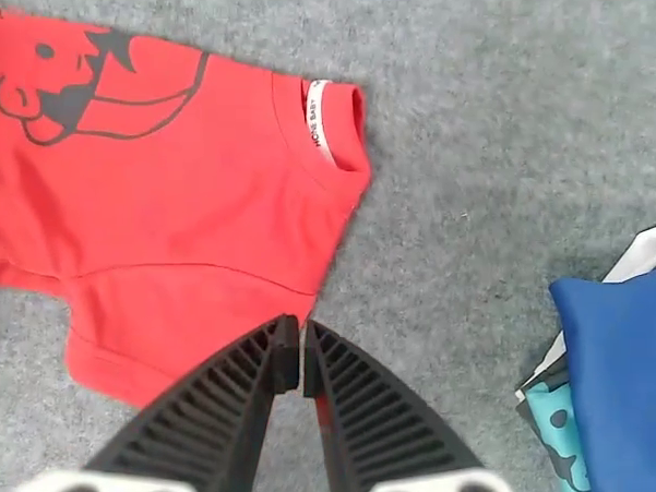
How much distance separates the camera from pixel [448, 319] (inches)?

11.6 in

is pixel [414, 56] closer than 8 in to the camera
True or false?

false

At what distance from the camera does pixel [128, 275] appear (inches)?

10.5 in

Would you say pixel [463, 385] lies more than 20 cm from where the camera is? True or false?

true

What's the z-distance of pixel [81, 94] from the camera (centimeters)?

27.3 cm

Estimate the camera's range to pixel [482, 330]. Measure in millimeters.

297 mm

